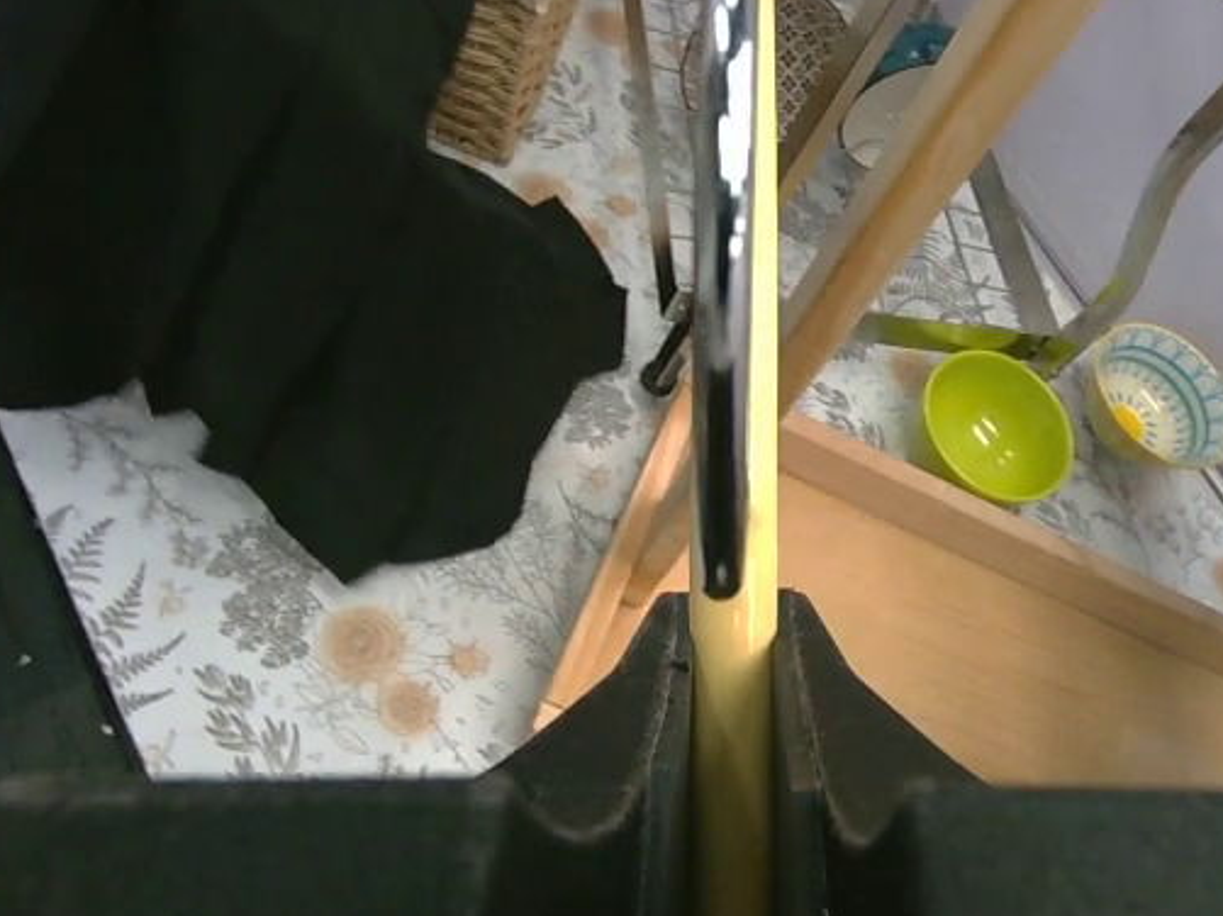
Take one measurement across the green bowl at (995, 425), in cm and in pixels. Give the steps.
Physical size ≈ 10.8 cm
Edges: (925, 392), (1071, 465)
Size in the image = sqrt((1071 - 925)^2 + (465 - 392)^2) = 163 px
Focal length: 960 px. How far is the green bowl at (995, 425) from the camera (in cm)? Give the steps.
Distance from the camera = focal length * physical size / size in the image = 960 * 10.8 / 163 = 63.6 cm
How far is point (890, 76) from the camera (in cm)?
64.2
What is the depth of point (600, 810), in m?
0.067
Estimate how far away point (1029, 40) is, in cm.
21.4
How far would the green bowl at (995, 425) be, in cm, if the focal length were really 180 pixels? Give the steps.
Distance from the camera = focal length * physical size / size in the image = 180 * 10.8 / 163 = 11.9 cm
